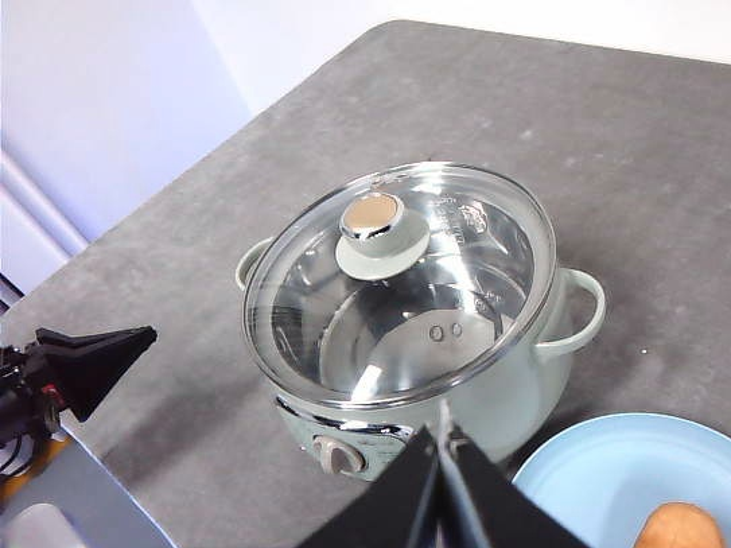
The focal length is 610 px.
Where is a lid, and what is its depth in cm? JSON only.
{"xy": [342, 339], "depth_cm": 53.0}
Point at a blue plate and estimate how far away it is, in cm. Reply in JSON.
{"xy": [599, 477], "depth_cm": 44.9}
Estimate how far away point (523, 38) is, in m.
0.89
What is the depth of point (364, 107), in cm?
87.8
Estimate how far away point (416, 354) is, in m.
0.54
